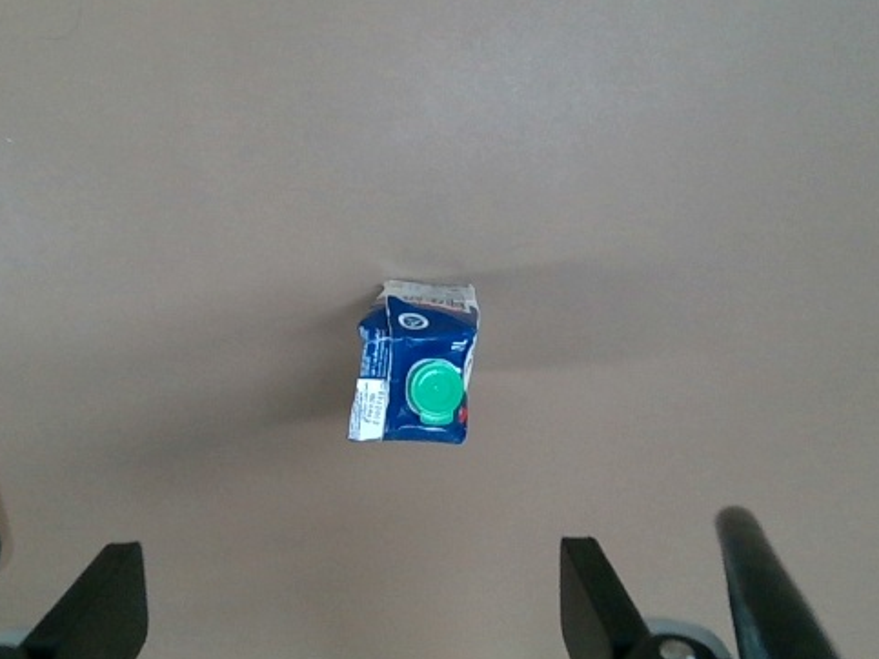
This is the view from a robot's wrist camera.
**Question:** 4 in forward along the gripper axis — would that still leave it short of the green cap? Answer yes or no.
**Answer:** yes

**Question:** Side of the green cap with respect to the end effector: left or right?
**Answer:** right

